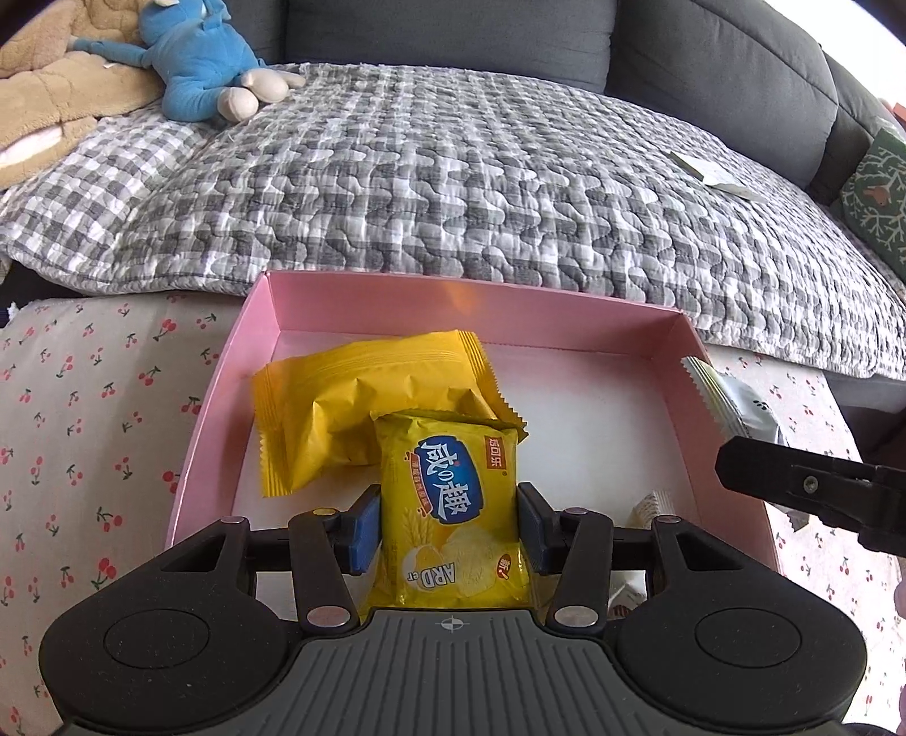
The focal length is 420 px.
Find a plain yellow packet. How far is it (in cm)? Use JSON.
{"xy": [316, 405], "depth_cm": 16.0}
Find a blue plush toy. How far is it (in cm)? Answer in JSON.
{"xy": [209, 70], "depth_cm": 34.3}
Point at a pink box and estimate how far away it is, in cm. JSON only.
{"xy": [621, 425], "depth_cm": 23.0}
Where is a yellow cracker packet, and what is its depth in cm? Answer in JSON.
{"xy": [451, 550], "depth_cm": 12.8}
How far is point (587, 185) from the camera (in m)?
0.276
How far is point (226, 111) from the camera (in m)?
0.344
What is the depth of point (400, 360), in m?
0.179
